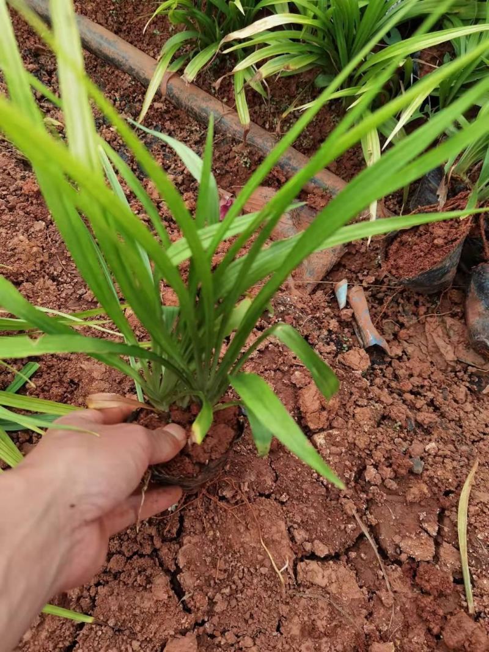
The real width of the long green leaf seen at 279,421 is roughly 0.015 meters.
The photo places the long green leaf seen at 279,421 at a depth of 0.303 meters.
